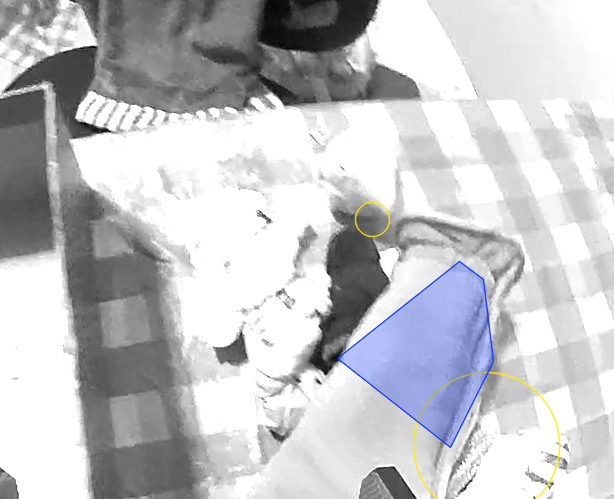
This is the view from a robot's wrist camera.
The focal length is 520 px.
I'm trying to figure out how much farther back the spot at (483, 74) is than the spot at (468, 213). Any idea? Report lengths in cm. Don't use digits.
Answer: Forty-three centimetres
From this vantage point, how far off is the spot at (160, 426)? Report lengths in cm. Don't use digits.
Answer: Twenty-eight centimetres
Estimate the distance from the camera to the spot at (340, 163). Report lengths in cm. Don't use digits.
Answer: Thirty-two centimetres
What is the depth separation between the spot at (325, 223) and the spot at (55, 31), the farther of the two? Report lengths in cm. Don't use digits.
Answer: Ninety-one centimetres
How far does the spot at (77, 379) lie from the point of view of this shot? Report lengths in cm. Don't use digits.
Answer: Eighteen centimetres
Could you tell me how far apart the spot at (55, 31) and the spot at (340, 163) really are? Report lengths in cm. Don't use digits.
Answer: One hundred thirty centimetres
